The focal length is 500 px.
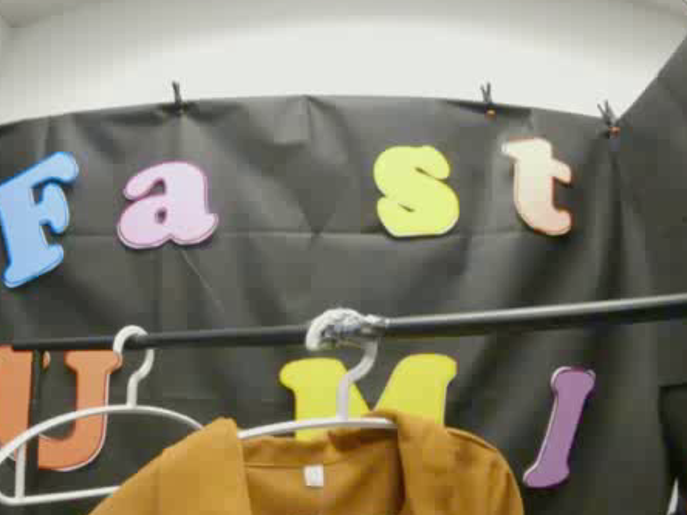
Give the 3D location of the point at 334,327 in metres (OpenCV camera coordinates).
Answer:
(-0.005, 0.056, 0.357)

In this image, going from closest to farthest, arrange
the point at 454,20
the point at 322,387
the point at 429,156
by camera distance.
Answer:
the point at 322,387, the point at 429,156, the point at 454,20

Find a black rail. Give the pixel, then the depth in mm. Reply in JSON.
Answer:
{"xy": [565, 316], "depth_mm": 307}

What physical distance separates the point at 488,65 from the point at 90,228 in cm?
158.1

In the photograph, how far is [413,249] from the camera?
3.234ft

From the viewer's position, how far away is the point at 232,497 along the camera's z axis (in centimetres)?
26.8

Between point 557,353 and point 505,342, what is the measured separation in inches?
5.25

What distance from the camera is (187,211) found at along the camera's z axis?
98.1 centimetres

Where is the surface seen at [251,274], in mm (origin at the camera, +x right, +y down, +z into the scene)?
(-175, 37, 934)

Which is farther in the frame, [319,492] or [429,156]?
[429,156]

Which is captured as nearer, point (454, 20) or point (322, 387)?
point (322, 387)

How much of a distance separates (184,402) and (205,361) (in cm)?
9.6

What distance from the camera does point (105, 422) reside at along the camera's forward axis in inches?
30.65

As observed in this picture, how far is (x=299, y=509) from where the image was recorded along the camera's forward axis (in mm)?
310

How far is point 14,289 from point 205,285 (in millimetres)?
423

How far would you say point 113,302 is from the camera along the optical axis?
0.89m

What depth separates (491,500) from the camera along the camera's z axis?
347 mm

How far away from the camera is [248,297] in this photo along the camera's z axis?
914 mm

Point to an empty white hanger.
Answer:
(67, 421)
